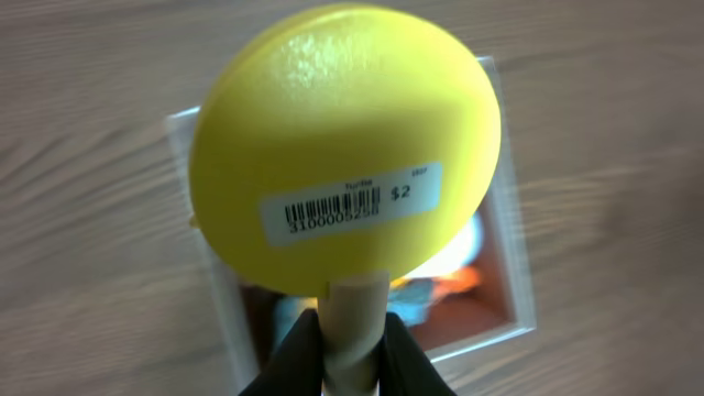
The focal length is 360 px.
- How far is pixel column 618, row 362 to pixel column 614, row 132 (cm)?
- 24.0 cm.
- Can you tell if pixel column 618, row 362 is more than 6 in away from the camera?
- Yep.
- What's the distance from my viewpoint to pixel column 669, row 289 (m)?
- 0.378 m.
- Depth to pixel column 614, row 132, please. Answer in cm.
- 35.6 cm.
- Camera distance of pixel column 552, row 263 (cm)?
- 35.3 cm.
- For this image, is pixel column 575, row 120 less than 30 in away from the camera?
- Yep.
